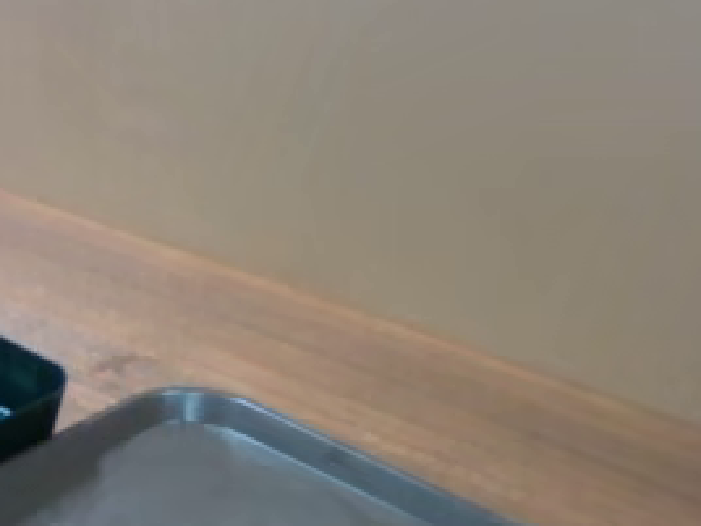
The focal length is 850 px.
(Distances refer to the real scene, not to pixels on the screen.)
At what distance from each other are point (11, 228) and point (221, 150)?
182 millimetres

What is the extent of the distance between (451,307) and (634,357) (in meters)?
0.138

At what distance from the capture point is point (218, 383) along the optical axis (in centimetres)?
52.4

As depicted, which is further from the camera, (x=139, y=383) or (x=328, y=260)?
(x=328, y=260)

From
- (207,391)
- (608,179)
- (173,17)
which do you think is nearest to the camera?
(207,391)

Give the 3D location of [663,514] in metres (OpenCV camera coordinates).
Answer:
(0.181, 0.146, 0.479)

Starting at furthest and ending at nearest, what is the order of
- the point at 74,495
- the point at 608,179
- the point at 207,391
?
the point at 608,179
the point at 207,391
the point at 74,495

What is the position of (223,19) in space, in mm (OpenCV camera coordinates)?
(-95, -182, 655)

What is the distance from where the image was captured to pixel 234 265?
0.707 metres

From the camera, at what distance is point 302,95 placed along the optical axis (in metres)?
0.646

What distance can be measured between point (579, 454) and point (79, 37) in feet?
1.662

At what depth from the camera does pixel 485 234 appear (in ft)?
2.036

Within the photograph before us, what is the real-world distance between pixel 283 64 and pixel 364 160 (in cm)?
9.4

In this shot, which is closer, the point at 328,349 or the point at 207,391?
the point at 207,391

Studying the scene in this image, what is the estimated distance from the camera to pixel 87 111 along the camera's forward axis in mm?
722

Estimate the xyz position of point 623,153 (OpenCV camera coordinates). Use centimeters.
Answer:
(18.3, -7.3, 57.0)

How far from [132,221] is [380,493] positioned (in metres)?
0.393

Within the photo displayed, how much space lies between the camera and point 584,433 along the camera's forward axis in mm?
554

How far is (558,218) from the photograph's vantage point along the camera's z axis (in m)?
0.597

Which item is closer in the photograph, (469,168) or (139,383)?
(139,383)

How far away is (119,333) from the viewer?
1.833ft

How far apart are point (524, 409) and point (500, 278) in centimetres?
10.5

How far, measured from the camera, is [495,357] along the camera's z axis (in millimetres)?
640
